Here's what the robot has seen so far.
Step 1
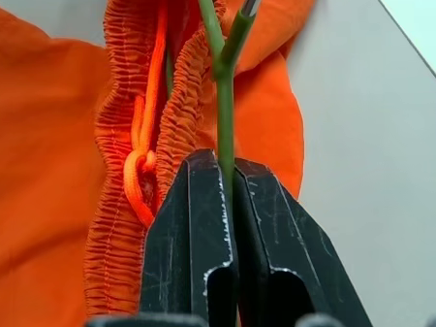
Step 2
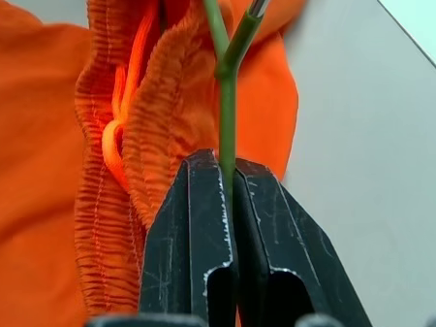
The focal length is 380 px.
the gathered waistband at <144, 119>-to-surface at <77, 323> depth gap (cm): 4.3
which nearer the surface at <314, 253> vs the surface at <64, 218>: surface at <314, 253>
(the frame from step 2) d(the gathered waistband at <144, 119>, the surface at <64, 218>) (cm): 9.4
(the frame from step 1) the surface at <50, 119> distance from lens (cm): 22.0
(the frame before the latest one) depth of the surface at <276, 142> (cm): 24.0
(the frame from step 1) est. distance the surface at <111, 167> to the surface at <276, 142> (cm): 13.2
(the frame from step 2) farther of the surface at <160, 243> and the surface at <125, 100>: surface at <125, 100>
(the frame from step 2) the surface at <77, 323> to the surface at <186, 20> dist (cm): 13.7
